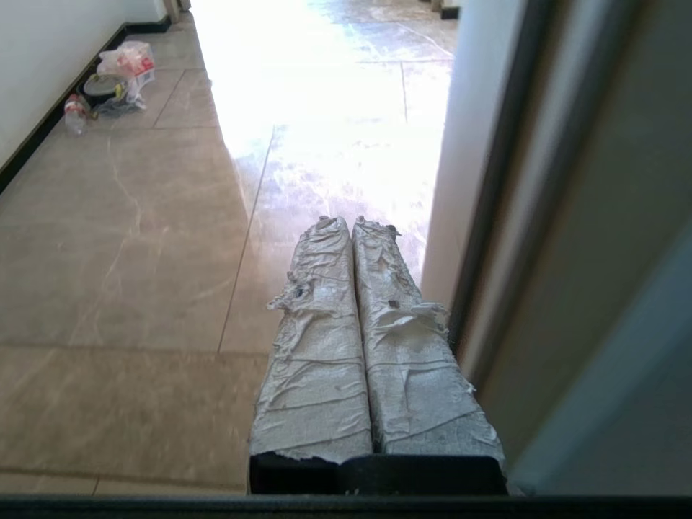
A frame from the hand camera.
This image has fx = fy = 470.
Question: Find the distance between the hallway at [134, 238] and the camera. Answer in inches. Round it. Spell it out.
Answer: forty-four inches

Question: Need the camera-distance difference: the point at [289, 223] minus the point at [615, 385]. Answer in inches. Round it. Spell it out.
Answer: twenty-eight inches

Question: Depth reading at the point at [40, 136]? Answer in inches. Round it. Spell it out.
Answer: fifty-six inches

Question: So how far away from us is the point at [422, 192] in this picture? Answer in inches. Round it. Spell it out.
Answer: forty-eight inches

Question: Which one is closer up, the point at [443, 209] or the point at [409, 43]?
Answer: the point at [443, 209]

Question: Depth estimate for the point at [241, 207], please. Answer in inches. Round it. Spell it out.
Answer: forty-seven inches

